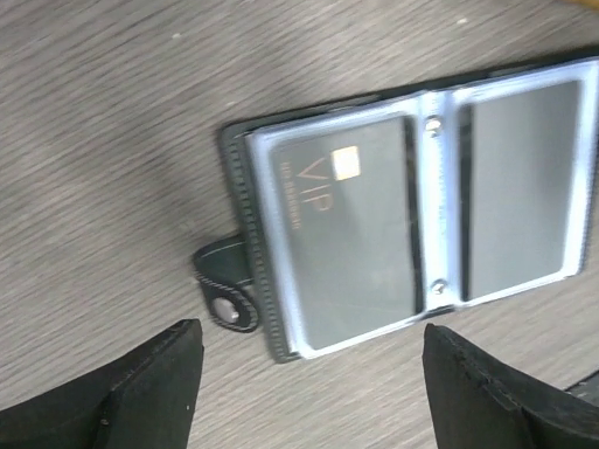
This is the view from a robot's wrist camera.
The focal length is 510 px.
Do you know how far the fingertips are from the card holder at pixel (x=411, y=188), in metres?
About 0.08 meters

